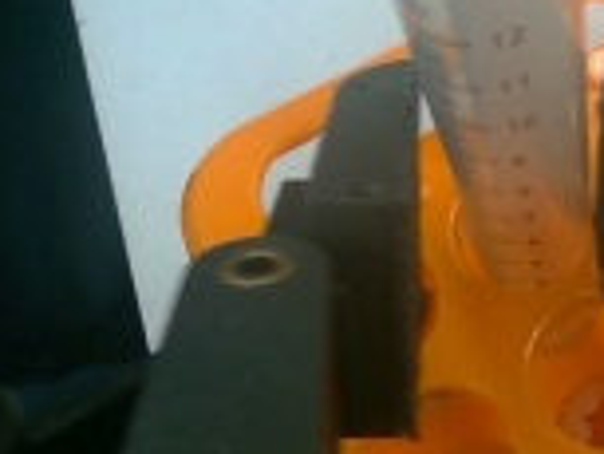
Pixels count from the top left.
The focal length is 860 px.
Between point (140,136) and point (266,369), the one that comes first in depth is point (266,369).
Between point (546,309) and the orange-capped tube at (479,5), the more distant from the lens is point (546,309).
Point (345,65) appears at a camera distance of 19.8 cm.
Point (1,309) has a depth from the camera of 32.6 cm.
The straight-line distance between point (1,309) and the orange-capped tube at (479,5) is 29.1 cm.
The estimated depth of point (345,230) from the camera is 7.6 cm.
The straight-line distance between point (266,369) and point (546,309) is 4.7 cm.
The camera depth at point (546,432) is 10.2 cm.
